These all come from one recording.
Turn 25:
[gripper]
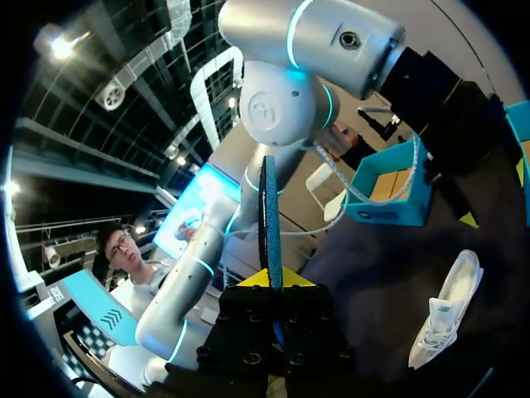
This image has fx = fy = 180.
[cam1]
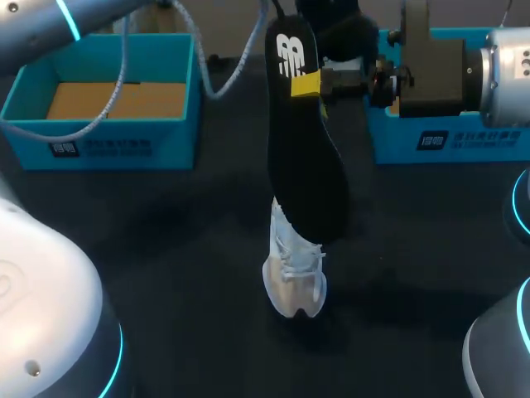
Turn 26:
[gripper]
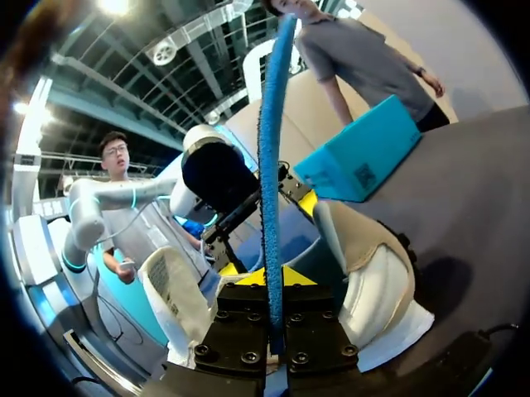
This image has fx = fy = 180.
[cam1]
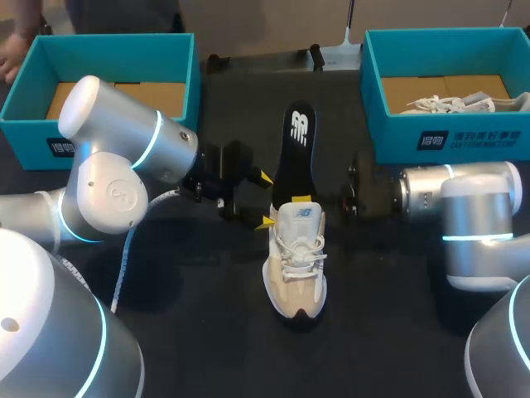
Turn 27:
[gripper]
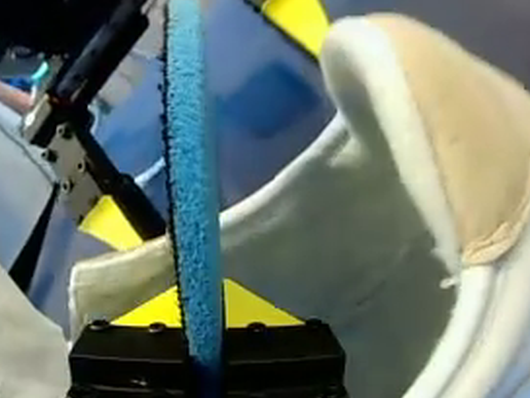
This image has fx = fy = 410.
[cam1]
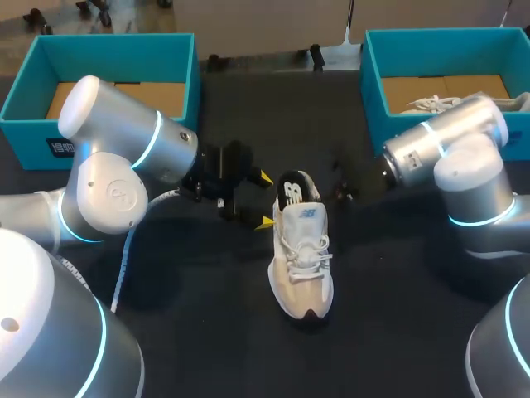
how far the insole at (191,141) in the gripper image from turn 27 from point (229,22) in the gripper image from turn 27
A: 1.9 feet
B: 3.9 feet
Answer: A
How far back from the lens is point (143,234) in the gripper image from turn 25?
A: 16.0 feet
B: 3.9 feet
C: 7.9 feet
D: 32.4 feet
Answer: A
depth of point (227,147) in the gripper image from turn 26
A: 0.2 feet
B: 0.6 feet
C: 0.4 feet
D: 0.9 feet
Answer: B
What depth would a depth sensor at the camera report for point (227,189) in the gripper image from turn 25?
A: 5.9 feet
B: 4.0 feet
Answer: A
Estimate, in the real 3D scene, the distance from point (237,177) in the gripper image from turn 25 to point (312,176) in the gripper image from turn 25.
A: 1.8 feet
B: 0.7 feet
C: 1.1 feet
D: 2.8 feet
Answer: D
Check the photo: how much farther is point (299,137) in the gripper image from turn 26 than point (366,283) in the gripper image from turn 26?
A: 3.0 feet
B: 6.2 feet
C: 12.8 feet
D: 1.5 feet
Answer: B
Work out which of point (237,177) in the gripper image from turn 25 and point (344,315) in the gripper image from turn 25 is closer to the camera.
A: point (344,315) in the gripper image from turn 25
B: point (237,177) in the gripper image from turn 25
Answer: A
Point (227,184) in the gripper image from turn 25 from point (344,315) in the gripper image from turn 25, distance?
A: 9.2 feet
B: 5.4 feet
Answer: B
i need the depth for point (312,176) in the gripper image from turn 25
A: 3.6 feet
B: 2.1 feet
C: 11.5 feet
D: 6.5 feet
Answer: D
